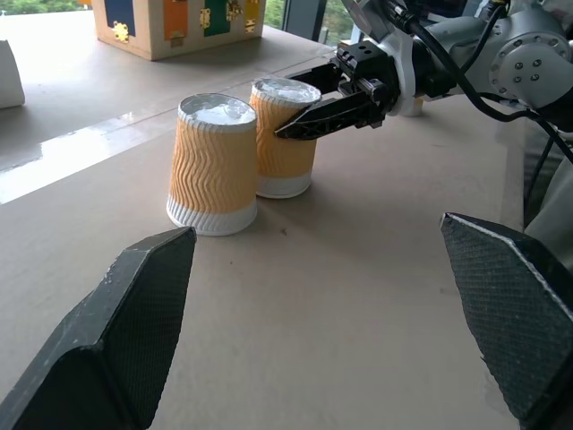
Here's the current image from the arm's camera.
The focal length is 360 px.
Q1. Camera distance of the surface at <499, 142>?
A1. 49.9 cm

Q2. Camera distance of the surface at <134, 55>?
A2. 51.6 cm

Q3. Camera distance of the surface at <392, 179>?
A3. 36.8 cm

Q4. Camera distance of the surface at <20, 33>?
A4. 51.1 cm

Q5. Camera distance of the surface at <165, 190>?
A5. 29.0 cm

Q6. Camera distance of the surface at <186, 275>?
A6. 9.2 cm

Q7. How far do you reckon the surface at <499, 142> is from the surface at <165, 190>?
A7. 46.2 cm

